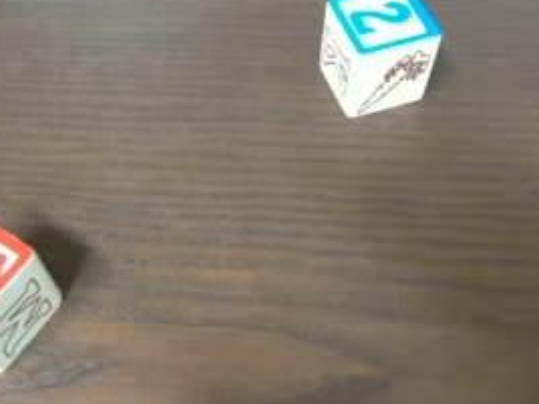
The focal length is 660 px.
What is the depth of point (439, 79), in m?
0.240
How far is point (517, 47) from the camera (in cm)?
24.7
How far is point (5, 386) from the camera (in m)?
0.190
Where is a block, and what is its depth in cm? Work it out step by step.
Pixel: (381, 35)
Edges: (321, 61), (439, 30)
Apparent size = √((439 − 321)² + (61 − 30)²) = 122 px
Actual size ≈ 4.2 cm
Depth = focal length × actual size ÷ apparent size = 660 × 4.2 ÷ 122 = 22.7 cm
